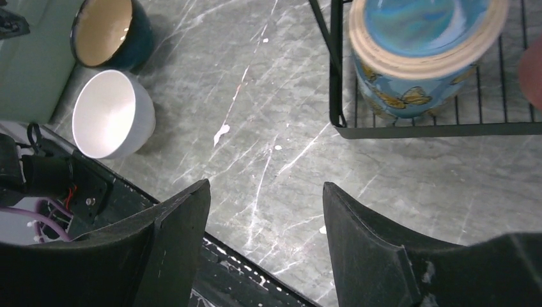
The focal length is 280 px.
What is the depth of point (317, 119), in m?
0.32
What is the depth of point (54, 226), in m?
0.43
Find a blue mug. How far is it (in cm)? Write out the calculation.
Pixel: (112, 38)
Edges: (70, 35), (153, 35)
Span in the image = 153 - 70 = 83 px
Real span ≈ 12.4 cm
Depth = focal length * real span / span in the image = 280 * 12.4 / 83 = 41.8 cm
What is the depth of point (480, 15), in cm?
14.5
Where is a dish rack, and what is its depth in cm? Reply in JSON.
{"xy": [475, 115], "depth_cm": 26.0}
